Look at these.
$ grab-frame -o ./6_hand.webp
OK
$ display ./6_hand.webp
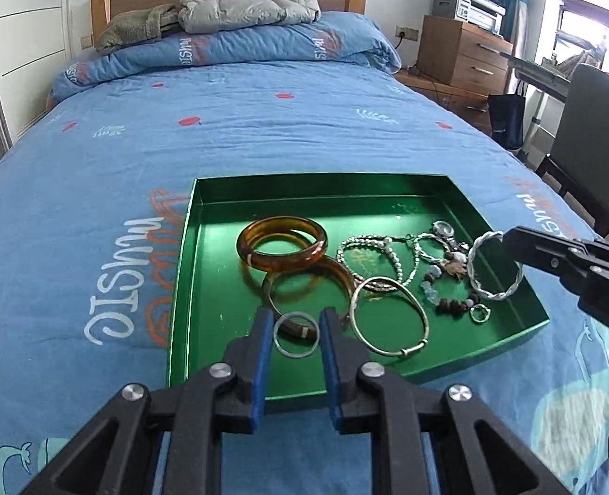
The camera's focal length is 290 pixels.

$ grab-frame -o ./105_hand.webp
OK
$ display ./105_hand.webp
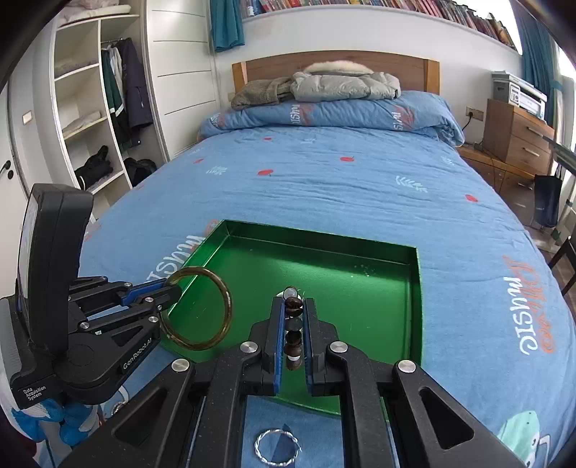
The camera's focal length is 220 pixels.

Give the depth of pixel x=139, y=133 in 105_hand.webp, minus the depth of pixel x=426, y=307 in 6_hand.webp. 0.923 meters
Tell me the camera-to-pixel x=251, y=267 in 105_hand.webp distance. 0.311 meters
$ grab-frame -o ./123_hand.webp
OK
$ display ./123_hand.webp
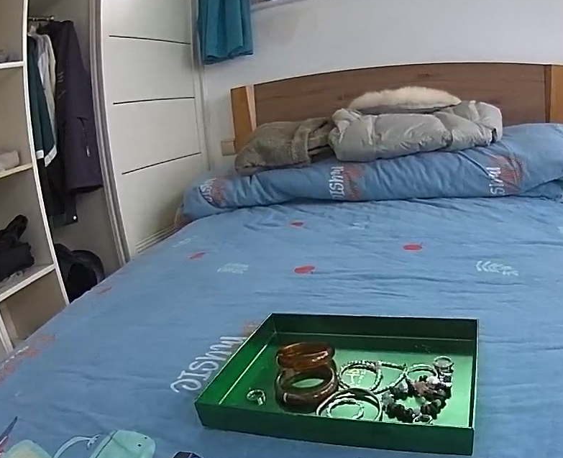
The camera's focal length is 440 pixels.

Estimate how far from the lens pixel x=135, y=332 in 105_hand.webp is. 0.106 meters
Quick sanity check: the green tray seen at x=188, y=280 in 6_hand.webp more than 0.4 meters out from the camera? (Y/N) N
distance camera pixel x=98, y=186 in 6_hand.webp 0.320 meters
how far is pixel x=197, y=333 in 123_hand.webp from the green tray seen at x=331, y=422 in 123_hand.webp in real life 0.370 meters
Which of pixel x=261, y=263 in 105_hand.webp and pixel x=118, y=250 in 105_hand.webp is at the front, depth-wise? pixel x=261, y=263 in 105_hand.webp
